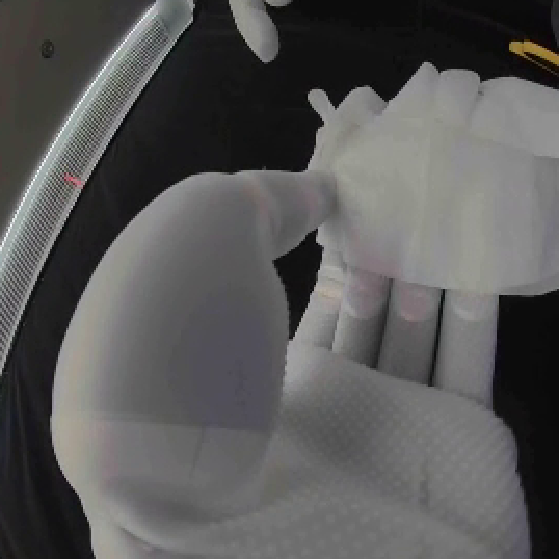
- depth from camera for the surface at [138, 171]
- I'd say 106.3 centimetres.
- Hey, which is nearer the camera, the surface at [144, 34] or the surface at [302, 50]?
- It looks like the surface at [302, 50] is nearer.
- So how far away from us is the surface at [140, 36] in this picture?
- I'd estimate 110.1 centimetres.
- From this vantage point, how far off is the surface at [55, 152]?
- It's about 100.6 centimetres away.
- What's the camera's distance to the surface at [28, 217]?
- 98.3 centimetres from the camera.
